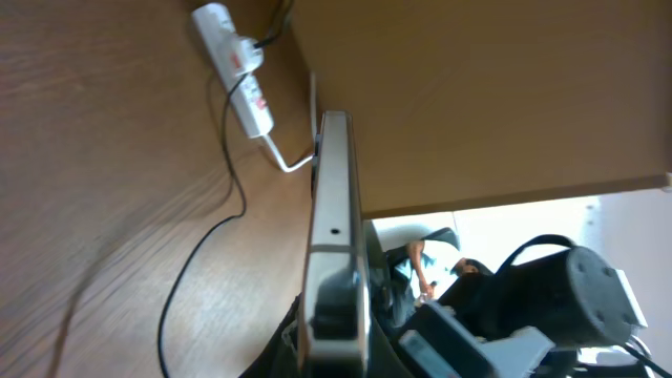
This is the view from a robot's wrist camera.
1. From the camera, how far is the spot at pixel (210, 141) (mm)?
477 millimetres
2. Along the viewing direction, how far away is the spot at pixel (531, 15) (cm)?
73.1 centimetres
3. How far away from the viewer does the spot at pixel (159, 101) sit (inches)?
15.9 inches
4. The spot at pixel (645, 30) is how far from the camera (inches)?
27.4 inches
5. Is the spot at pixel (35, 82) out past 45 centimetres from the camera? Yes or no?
no
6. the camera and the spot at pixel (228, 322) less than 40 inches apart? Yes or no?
yes
